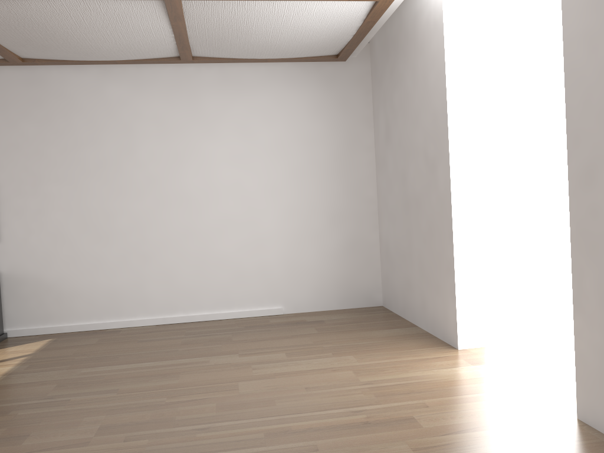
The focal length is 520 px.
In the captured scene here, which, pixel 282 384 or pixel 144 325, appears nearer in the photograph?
pixel 282 384

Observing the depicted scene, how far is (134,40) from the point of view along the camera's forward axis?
12.9 feet

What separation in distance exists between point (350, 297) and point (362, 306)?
0.16 meters

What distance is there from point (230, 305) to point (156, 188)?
1.30m

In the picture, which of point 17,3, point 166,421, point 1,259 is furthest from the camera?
point 1,259

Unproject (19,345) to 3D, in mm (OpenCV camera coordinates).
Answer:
(-2358, 991, 4360)

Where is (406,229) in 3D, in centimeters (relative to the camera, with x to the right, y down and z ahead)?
(88, 3, 441)

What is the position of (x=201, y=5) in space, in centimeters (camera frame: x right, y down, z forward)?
(-66, -145, 344)

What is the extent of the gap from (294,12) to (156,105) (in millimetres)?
1842

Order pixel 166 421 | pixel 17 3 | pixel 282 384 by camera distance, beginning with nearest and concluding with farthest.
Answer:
pixel 166 421
pixel 282 384
pixel 17 3

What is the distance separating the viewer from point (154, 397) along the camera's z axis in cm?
291

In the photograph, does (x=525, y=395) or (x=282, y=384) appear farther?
(x=282, y=384)

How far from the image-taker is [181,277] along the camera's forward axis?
491 centimetres

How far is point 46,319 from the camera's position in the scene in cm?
474

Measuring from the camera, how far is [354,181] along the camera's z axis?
5140mm

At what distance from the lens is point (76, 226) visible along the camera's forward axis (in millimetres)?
4764

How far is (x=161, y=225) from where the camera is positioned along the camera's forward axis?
487 centimetres

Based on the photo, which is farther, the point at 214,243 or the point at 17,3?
the point at 214,243

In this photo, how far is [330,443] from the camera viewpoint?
2.22 meters

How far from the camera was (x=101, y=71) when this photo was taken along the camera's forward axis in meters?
4.76

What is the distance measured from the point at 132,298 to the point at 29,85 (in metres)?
2.12

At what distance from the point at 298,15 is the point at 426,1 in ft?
3.02

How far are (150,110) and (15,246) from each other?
1716 millimetres
